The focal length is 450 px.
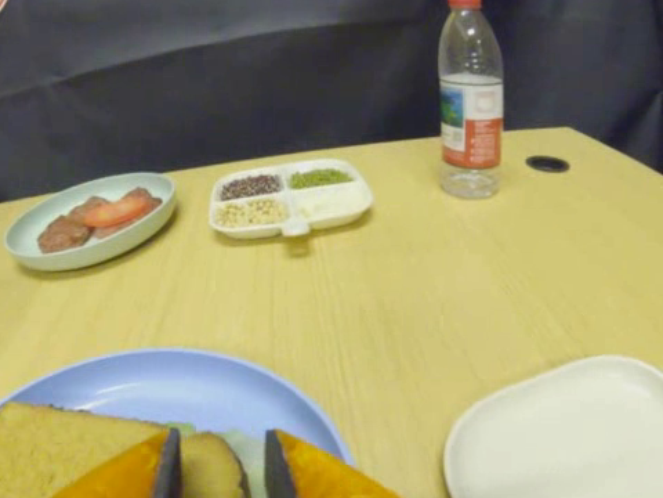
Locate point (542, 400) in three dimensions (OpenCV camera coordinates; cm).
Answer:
(11.7, 9.0, 20.5)

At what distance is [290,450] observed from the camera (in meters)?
0.125

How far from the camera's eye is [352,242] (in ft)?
1.298

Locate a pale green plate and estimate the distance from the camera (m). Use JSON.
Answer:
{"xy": [91, 222], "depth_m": 0.431}

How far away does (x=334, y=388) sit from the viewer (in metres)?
0.237

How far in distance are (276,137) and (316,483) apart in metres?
0.698

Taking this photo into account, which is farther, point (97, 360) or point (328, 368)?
point (328, 368)

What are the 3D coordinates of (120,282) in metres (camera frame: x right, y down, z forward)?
(-0.179, 0.034, 0.351)

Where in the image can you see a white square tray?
[586,461]

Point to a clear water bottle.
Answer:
[468,97]

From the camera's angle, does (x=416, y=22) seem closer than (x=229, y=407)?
No

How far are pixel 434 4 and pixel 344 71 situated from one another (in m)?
0.226

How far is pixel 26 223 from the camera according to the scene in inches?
17.46

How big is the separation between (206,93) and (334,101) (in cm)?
21.7

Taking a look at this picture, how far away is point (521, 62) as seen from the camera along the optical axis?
723 millimetres

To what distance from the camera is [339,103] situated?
0.724 metres

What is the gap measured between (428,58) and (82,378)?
75.1cm

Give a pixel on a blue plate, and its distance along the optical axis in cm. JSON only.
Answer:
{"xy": [176, 388], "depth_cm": 21.7}

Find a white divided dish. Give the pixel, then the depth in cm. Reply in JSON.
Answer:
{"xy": [292, 199], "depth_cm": 44.5}

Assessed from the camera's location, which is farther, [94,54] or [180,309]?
[94,54]

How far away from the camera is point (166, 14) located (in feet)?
1.963

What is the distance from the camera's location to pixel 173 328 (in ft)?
0.957
